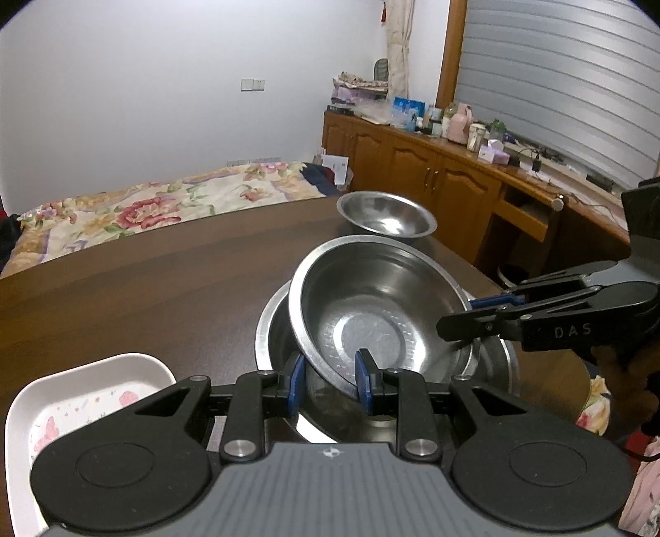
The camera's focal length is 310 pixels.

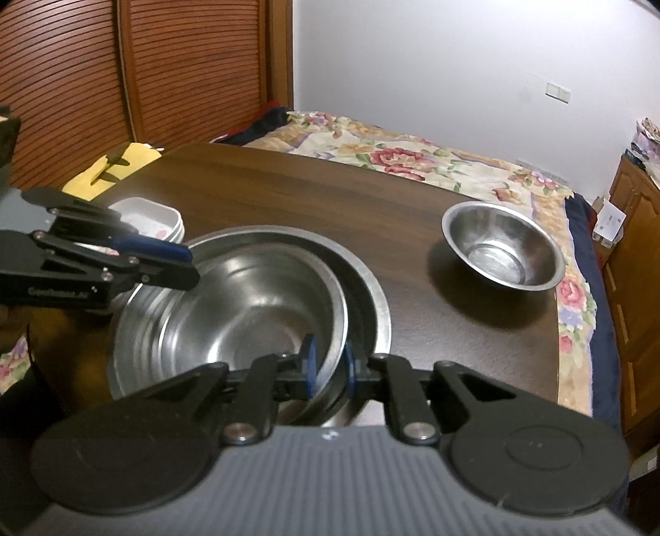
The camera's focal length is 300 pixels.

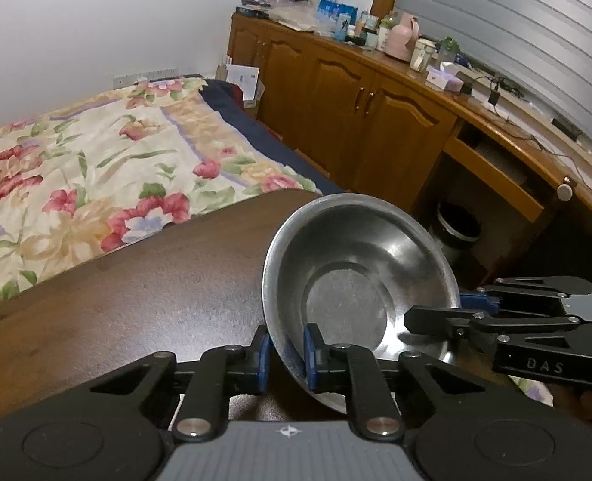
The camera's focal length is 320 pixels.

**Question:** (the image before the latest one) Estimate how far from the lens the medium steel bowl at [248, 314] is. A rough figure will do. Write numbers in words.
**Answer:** eight inches

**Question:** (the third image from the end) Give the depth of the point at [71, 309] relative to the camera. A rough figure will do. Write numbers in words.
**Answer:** nine inches

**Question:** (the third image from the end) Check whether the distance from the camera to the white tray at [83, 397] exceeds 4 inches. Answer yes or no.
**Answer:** yes

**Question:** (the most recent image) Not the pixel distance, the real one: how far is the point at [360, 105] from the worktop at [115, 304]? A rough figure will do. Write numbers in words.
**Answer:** fifty-two inches

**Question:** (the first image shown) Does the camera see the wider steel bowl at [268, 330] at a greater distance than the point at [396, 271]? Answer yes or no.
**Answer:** no

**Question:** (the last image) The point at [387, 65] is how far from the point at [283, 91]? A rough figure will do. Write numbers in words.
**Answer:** twenty-five inches

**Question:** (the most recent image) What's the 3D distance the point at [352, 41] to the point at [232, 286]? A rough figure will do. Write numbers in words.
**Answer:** sixty-one inches

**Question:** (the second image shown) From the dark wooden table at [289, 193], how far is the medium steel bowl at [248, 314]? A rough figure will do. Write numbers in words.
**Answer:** nine inches

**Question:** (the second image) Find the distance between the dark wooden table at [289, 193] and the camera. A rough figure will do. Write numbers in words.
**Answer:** sixteen inches

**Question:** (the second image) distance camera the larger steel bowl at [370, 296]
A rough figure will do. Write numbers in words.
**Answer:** six inches

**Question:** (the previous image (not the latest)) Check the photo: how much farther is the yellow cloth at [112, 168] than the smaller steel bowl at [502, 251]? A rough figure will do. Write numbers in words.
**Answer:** sixteen inches

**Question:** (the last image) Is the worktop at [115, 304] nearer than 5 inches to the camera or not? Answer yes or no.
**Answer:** no

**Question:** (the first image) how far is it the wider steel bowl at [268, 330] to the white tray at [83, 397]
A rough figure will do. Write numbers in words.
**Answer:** six inches

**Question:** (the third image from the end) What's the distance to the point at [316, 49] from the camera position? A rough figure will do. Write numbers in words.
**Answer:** seventy inches

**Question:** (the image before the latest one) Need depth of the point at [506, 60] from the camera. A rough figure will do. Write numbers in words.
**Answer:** fifty-four inches

